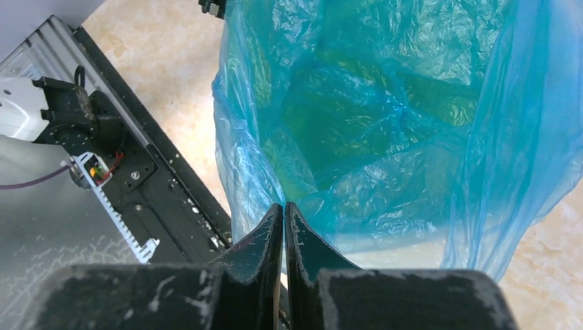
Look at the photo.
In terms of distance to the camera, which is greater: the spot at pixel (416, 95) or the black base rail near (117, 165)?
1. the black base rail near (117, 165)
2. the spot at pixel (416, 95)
1.

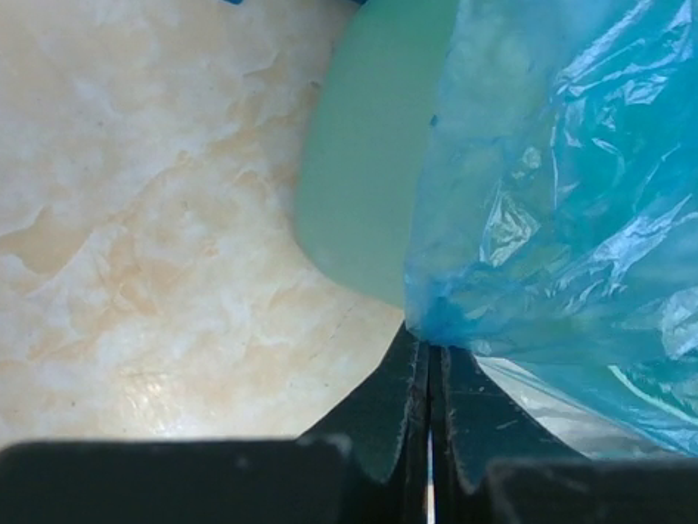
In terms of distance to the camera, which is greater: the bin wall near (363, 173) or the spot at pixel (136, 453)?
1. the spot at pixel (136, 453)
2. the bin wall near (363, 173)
2.

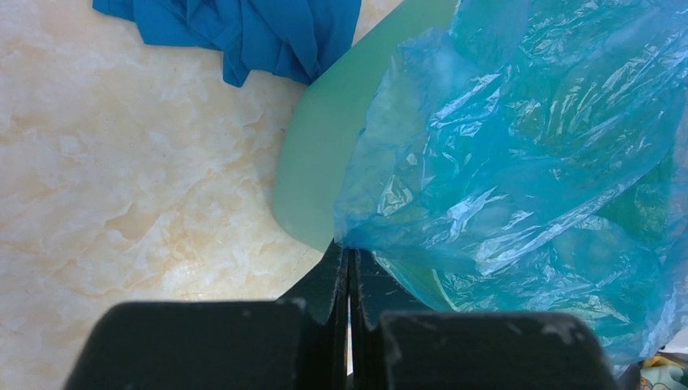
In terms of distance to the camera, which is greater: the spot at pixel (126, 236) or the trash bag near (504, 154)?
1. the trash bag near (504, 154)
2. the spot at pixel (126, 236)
2.

